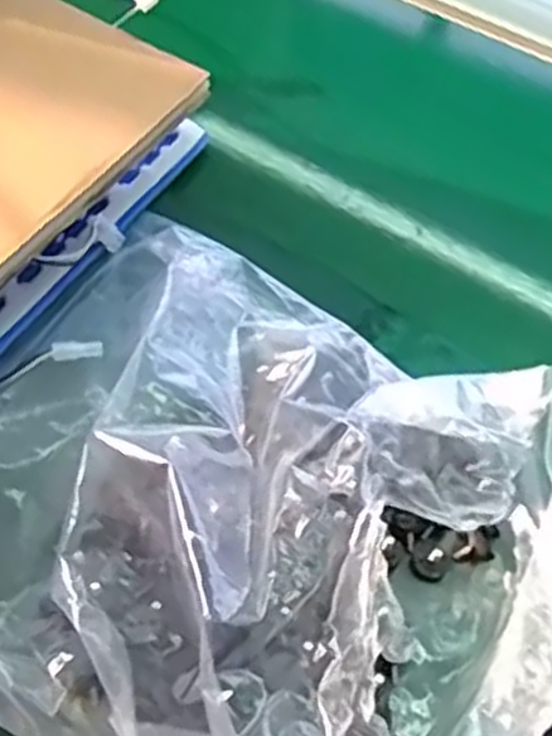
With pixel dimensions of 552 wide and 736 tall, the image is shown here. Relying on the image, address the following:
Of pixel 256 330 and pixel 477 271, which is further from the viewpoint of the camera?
pixel 477 271

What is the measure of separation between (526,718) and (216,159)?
34.2 centimetres

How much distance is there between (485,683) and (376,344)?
0.178 m

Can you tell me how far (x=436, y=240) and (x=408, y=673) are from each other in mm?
255

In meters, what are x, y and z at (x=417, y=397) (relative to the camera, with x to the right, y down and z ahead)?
(0.056, 0.012, 0.386)

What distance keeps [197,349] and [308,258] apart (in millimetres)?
111

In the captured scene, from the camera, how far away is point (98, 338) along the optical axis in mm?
446

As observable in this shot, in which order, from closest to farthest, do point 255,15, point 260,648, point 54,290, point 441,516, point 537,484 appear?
1. point 260,648
2. point 441,516
3. point 537,484
4. point 54,290
5. point 255,15

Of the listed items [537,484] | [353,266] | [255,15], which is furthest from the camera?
[255,15]

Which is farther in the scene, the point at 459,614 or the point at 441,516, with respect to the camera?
the point at 459,614

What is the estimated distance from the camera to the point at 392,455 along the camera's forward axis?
365mm

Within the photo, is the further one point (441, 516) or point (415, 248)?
point (415, 248)

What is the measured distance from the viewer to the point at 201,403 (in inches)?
16.27

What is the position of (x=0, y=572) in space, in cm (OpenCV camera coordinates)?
(-12.4, 9.2, 40.2)

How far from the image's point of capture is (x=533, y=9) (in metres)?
0.723

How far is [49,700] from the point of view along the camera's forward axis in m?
0.353

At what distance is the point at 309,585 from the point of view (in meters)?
0.326

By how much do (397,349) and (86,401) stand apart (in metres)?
0.175

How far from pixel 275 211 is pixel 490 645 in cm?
26.0

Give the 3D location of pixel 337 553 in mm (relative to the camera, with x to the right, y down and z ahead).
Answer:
(20, 66, 333)

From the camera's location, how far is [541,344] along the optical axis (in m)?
0.519

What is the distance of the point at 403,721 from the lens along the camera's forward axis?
39.9cm

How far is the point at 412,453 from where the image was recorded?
0.371m
